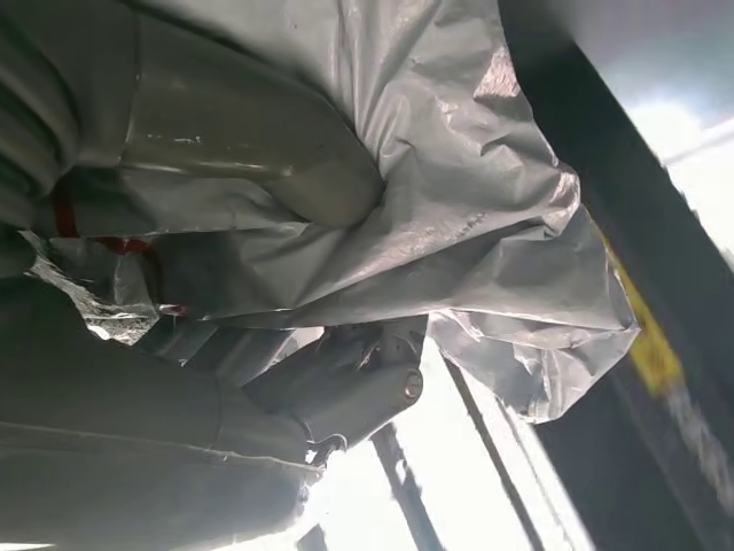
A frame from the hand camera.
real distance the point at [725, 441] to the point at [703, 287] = 8.4 centimetres
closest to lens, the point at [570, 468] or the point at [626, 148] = the point at [570, 468]
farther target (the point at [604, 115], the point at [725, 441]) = the point at [604, 115]
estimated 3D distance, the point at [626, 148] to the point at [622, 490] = 19.8 centimetres
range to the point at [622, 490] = 24.9 centimetres
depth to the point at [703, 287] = 27.5 centimetres
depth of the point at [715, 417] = 25.5 centimetres
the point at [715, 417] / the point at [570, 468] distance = 8.3 centimetres
